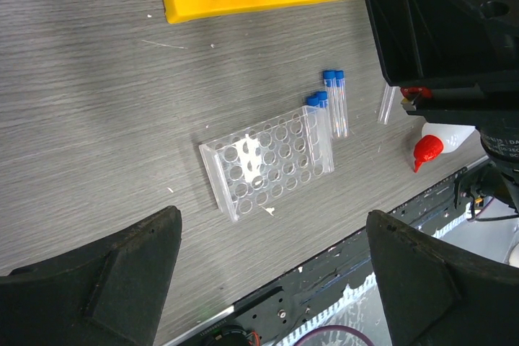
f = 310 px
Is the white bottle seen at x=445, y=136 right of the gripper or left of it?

Right.

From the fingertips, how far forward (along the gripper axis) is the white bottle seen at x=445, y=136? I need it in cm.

25.3 centimeters.

